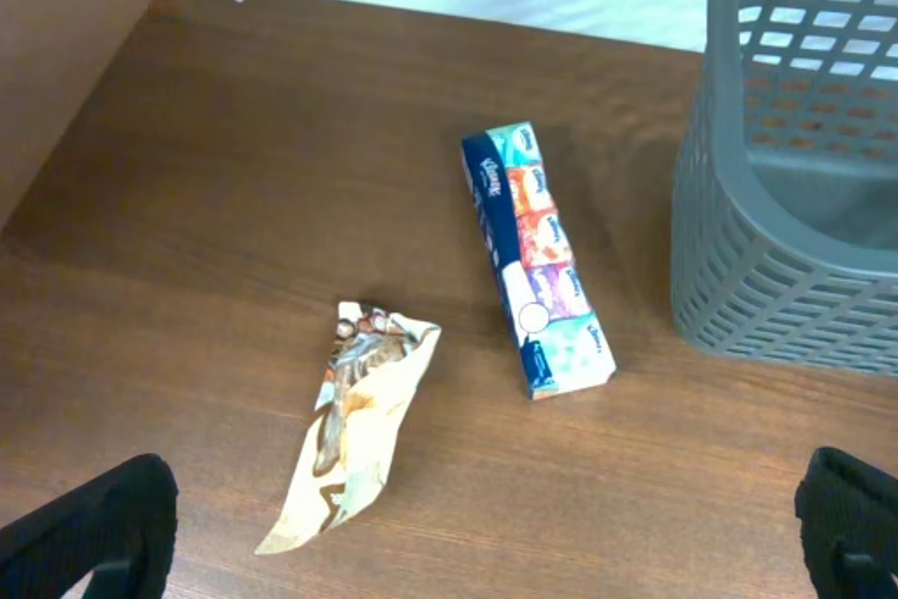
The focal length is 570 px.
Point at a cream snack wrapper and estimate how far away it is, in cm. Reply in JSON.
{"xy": [382, 343], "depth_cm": 48.1}
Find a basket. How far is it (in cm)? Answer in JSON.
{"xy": [874, 176], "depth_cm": 59.0}
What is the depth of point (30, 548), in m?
0.061
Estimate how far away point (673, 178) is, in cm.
61.8
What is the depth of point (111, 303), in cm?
55.1
